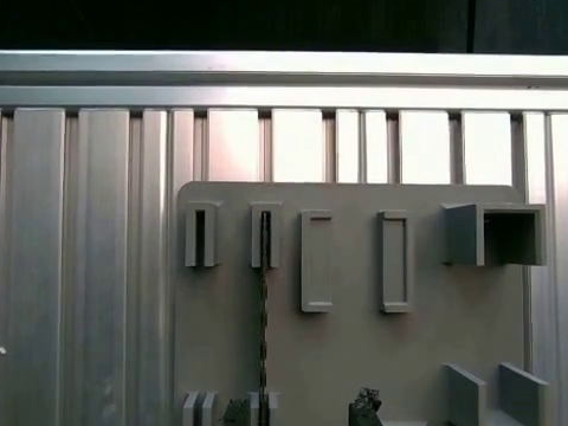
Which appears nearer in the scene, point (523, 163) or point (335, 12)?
point (523, 163)

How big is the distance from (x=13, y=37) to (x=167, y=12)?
0.37m

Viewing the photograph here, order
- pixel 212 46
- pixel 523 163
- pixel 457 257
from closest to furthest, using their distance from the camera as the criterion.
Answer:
pixel 457 257 < pixel 523 163 < pixel 212 46

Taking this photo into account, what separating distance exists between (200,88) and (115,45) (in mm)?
935

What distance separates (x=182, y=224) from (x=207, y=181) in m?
0.03

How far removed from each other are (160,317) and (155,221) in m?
0.06

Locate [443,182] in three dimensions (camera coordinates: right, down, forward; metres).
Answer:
(0.098, -0.019, 0.295)

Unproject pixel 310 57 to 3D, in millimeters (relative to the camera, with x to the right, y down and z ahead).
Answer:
(16, -96, 292)

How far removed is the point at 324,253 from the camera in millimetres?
273

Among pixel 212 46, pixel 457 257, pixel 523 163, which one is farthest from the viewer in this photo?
pixel 212 46

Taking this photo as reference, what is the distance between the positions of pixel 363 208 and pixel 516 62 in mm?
138

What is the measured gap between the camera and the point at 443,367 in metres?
0.28

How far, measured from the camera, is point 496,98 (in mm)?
300

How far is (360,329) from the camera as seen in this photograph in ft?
0.92

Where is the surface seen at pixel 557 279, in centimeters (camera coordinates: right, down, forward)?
(17.0, 4.2, 29.7)

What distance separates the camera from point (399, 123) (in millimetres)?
295

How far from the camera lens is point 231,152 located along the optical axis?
286mm

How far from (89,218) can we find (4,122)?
8.2 centimetres

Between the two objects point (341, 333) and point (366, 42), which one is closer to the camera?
point (341, 333)

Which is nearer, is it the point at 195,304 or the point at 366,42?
the point at 195,304

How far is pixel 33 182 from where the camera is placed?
277mm

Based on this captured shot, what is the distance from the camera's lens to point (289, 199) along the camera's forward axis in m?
0.28

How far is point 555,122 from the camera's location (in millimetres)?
302
